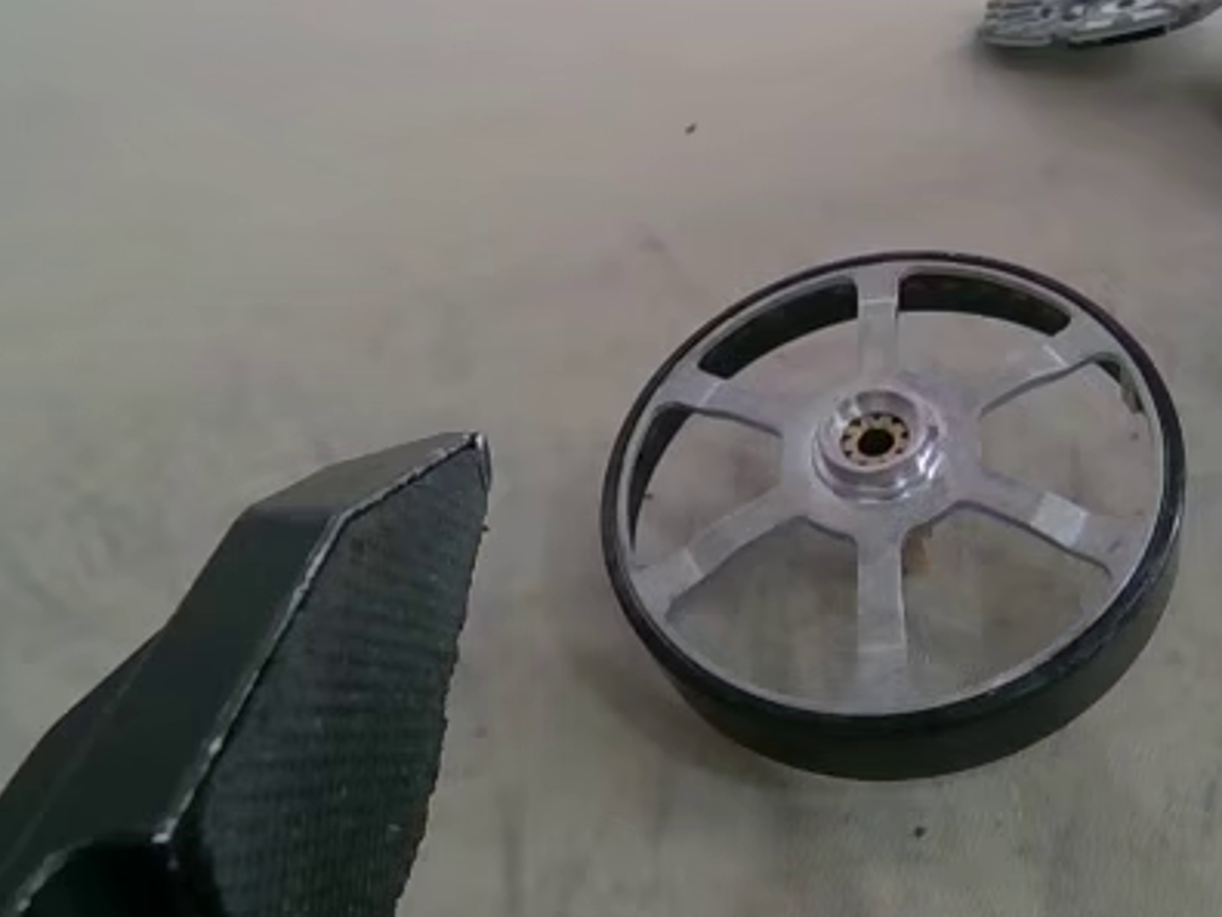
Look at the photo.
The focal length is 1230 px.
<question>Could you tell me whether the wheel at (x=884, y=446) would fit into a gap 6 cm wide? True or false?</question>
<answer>false</answer>
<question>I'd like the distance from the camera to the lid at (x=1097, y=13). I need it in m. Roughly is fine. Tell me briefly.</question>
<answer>The lid at (x=1097, y=13) appears at a camera distance of 0.38 m.</answer>
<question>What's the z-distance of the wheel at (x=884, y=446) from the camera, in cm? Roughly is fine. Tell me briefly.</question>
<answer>Measured from the camera, the wheel at (x=884, y=446) is 18 cm away.</answer>
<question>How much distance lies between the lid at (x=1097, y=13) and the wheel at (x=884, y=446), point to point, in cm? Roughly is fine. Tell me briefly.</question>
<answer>A string stretched from the lid at (x=1097, y=13) to the wheel at (x=884, y=446) would measure 25 cm.</answer>
